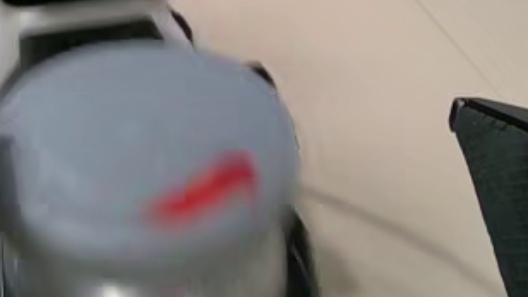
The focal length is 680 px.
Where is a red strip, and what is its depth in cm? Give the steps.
Position in the image: (210, 191)
Opposite edges: (149, 210), (255, 170)
Size in the image = sqrt((255 - 149)**2 + (210 - 170)**2) = 113 px
Real size ~ 1.5 cm
Depth = focal length * real size / size in the image = 680 * 1.5 / 113 = 9.0 cm
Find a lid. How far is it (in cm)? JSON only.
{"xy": [144, 153], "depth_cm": 9.5}
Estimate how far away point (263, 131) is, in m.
0.10
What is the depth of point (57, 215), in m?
0.09
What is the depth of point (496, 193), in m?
0.09
